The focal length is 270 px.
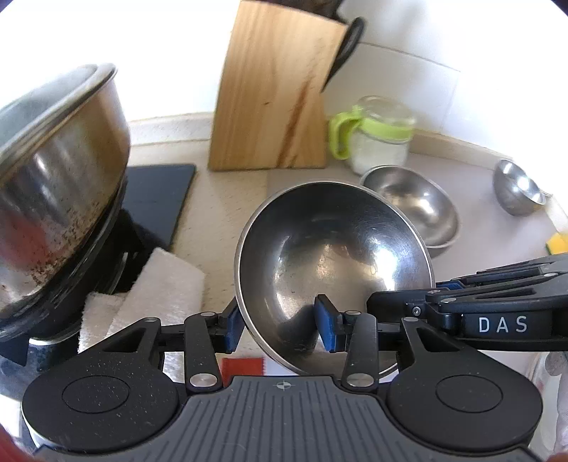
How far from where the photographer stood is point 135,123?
337 mm

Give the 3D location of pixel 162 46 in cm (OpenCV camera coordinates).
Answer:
(-17.5, -26.3, 26.1)

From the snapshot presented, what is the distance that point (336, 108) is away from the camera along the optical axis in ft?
1.162

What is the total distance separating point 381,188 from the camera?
0.877 ft

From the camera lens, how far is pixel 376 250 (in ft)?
0.536

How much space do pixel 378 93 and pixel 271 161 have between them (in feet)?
0.646

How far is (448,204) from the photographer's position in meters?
0.251

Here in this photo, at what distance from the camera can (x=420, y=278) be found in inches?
5.59

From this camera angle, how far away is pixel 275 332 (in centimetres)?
13.2

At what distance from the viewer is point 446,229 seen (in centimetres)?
23.9

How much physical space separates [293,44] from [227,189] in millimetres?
184

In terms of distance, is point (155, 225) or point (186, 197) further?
point (186, 197)

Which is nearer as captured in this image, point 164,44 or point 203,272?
point 203,272

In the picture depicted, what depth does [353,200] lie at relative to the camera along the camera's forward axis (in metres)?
0.159

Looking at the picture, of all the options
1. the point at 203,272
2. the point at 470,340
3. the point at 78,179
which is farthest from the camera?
the point at 203,272

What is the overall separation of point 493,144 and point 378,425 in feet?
1.875

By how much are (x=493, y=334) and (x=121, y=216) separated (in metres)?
0.255

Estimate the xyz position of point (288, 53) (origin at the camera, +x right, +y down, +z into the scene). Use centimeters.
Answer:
(-0.2, -18.6, 22.1)

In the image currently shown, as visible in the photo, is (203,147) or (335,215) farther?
(203,147)

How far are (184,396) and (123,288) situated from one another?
0.190m

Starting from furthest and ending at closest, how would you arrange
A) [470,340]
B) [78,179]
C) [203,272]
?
[203,272] → [78,179] → [470,340]

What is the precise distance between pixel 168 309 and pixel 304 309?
106mm

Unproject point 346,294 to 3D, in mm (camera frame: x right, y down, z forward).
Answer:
(35, 35, 157)
